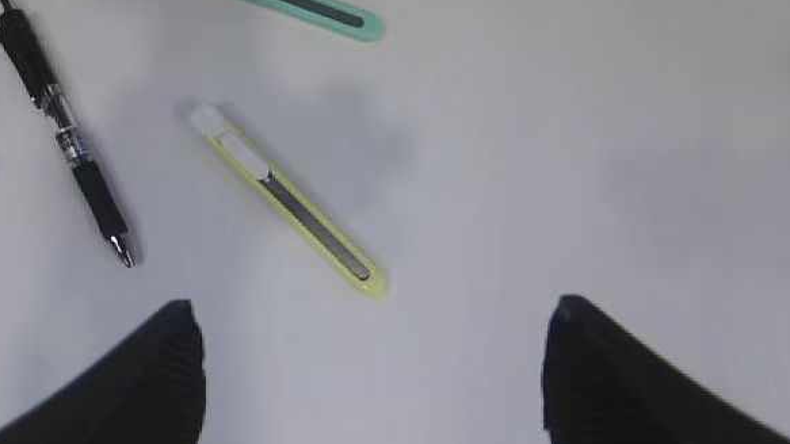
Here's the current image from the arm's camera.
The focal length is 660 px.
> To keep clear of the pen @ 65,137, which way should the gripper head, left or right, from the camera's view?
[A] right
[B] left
A
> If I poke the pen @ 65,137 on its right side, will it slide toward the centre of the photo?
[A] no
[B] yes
A
